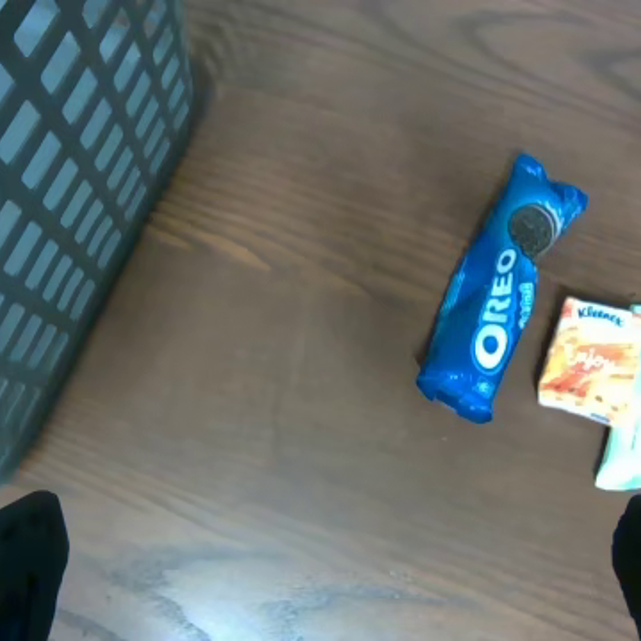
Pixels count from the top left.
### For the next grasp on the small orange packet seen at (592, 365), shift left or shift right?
Right.

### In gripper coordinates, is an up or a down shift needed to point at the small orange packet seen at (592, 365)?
Down.

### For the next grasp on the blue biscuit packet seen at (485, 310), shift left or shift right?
Right.

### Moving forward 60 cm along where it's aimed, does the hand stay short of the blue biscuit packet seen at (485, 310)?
No.

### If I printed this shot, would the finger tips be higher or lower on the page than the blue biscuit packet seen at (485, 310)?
Lower.

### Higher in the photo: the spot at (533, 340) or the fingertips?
The spot at (533, 340).

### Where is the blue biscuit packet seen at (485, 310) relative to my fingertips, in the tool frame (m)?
Right 0.097 m / down 0.089 m / forward 0.273 m.

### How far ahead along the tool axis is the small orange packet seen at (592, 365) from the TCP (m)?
About 0.247 m.

